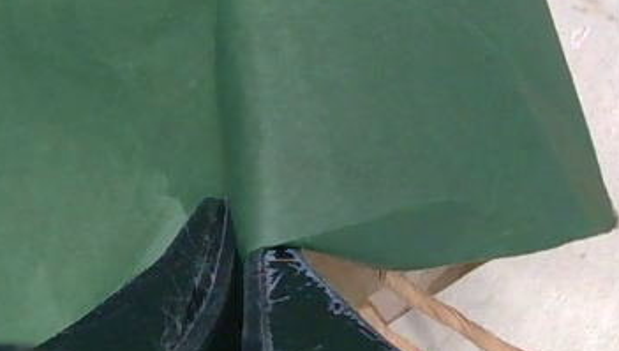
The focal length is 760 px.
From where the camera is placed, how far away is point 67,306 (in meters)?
0.253

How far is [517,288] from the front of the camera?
1.090 ft

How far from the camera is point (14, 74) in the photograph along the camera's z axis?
25.5 cm

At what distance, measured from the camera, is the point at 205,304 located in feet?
0.318

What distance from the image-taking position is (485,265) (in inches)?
12.99

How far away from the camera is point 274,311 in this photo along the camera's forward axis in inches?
3.62

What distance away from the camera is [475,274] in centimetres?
33.0

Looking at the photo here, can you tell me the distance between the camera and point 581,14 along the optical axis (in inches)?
12.78

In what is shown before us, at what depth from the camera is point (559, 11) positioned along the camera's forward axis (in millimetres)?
324
